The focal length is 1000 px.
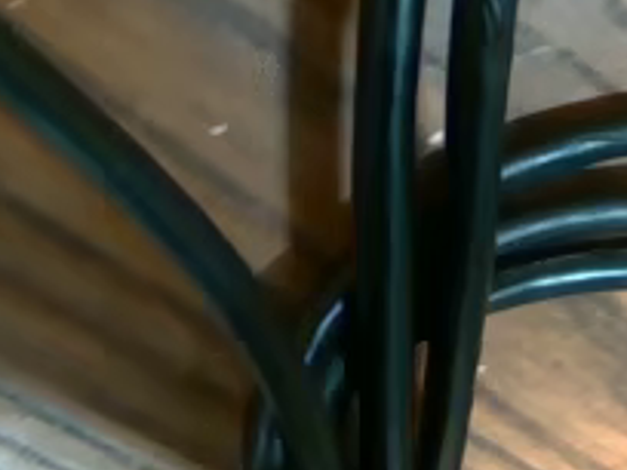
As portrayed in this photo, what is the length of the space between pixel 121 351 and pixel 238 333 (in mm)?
11

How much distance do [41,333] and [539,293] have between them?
4.6 cm

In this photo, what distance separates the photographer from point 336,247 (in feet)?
0.299

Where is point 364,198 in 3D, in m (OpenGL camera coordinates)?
(0.004, 0.003, -0.086)

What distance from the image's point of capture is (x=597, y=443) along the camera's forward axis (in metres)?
0.110

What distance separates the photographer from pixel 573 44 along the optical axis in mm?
87

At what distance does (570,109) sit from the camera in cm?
9.0

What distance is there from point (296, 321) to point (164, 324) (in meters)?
0.012

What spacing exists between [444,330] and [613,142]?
23mm

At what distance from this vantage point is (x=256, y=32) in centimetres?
8.1

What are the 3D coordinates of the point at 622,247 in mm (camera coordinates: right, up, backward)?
(29, -1, -95)

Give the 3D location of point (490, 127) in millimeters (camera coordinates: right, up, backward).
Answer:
(15, 9, -85)

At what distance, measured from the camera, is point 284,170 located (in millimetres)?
87

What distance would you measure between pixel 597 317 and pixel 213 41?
0.049 meters

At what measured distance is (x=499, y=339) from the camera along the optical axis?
0.329 feet

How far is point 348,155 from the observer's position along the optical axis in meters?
0.088

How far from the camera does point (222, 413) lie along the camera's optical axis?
97 millimetres
